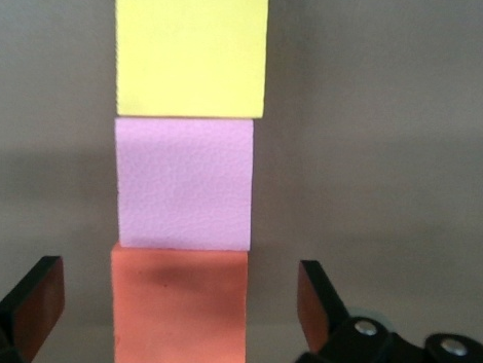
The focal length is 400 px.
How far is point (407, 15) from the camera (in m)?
0.213
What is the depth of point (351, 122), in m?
0.226
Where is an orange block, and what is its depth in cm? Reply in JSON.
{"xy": [179, 304], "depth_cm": 18.5}
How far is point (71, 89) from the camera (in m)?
0.234
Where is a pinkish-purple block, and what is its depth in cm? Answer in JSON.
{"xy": [184, 170], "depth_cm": 17.5}
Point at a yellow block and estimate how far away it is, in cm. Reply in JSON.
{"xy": [190, 26], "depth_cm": 16.3}
